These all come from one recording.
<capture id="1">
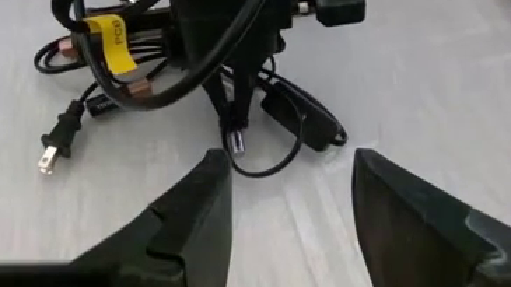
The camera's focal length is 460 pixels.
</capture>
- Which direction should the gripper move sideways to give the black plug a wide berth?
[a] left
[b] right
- b
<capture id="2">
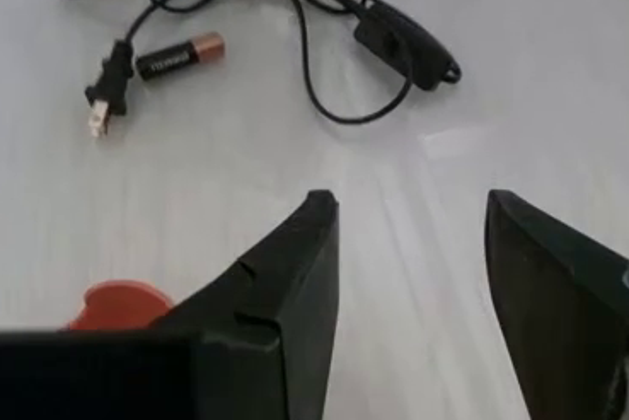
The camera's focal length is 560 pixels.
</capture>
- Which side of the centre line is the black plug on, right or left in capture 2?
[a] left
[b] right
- a
